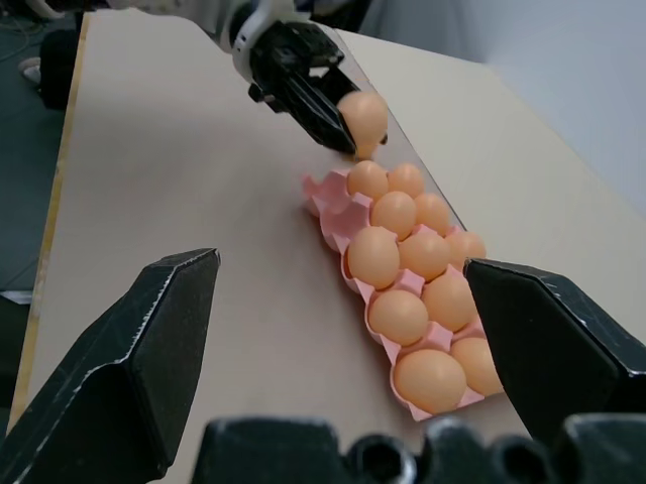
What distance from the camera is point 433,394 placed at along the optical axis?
0.798 feet

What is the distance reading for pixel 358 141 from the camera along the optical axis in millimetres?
280

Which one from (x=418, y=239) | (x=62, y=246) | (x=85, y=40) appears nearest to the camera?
(x=62, y=246)

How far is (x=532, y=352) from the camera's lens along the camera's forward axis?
76mm

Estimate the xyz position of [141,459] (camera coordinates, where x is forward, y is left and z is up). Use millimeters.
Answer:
(64, 29, -36)

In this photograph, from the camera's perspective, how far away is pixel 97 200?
0.991 ft

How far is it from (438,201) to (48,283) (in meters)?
0.315

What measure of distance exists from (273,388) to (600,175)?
69.9cm

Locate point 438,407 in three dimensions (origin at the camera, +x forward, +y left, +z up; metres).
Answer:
(0.244, -0.074, -0.103)

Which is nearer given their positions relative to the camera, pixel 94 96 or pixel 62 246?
pixel 62 246

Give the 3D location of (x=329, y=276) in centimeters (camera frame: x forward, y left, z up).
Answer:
(33.0, -0.9, -3.0)

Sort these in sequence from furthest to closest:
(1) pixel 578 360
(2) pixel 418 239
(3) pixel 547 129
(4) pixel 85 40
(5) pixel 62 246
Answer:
(3) pixel 547 129, (4) pixel 85 40, (2) pixel 418 239, (5) pixel 62 246, (1) pixel 578 360

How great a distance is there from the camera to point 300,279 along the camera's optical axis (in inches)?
12.48

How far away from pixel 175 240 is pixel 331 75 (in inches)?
6.88

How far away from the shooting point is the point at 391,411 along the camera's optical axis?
266 millimetres

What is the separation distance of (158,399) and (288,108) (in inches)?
10.12

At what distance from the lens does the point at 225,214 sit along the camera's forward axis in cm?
33.6

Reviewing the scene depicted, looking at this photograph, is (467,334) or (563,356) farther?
(467,334)

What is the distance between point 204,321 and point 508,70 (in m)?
0.945

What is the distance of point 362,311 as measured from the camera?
31.8 centimetres

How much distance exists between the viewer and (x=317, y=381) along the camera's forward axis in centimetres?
26.3

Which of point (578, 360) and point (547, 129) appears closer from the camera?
point (578, 360)

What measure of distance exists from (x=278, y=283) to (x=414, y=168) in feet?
0.632
